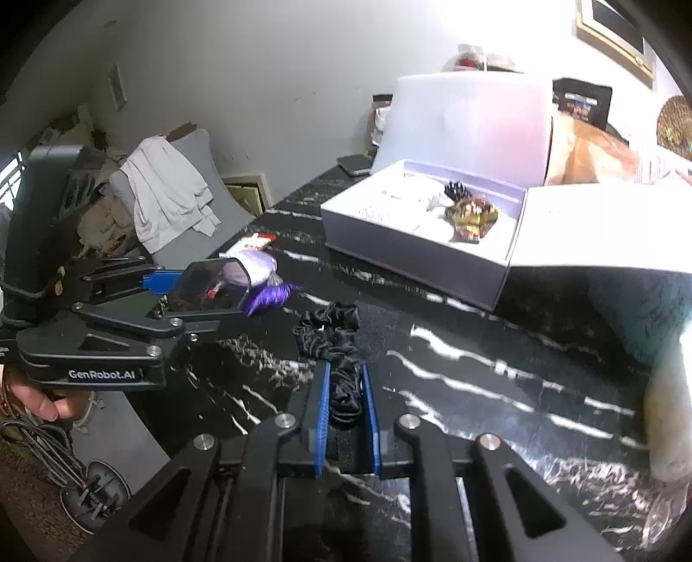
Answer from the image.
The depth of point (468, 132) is 348 millimetres.
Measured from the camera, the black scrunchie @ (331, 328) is 140 millimetres away.
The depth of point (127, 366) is 82 millimetres.
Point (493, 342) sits 217 millimetres from the camera.
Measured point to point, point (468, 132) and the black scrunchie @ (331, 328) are 420 millimetres apart.
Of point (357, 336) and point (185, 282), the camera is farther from point (185, 282).
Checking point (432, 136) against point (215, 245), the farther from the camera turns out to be point (215, 245).
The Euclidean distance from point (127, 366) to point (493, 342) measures 267 millimetres.
